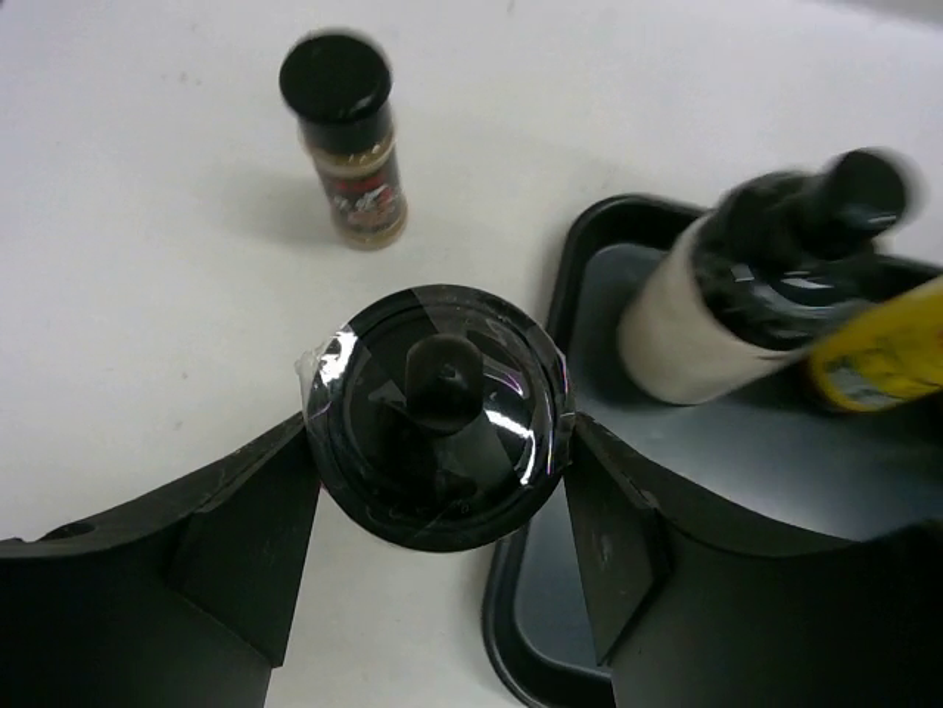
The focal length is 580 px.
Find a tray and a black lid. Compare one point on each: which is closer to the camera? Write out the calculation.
Tray: pixel (840, 475), depth ≈ 27.9 cm
Black lid: pixel (335, 80), depth ≈ 20.8 cm
Depths: 20.8 < 27.9
Closer to the camera: black lid
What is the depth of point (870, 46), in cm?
35.4
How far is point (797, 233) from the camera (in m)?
0.173
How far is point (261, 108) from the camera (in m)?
0.328
